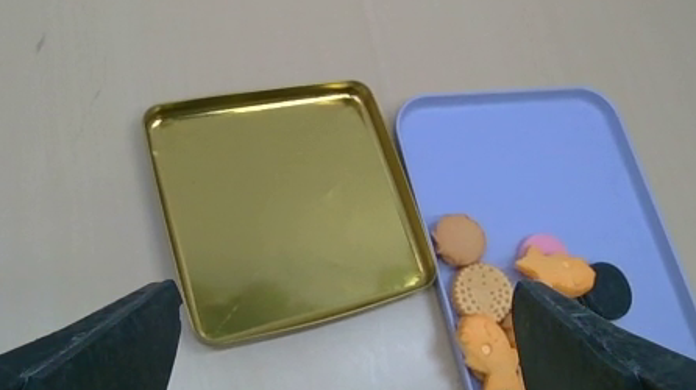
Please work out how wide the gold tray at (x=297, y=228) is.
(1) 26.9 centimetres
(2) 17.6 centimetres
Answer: (2)
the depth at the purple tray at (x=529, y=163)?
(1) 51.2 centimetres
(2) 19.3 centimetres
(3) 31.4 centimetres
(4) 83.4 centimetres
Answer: (1)
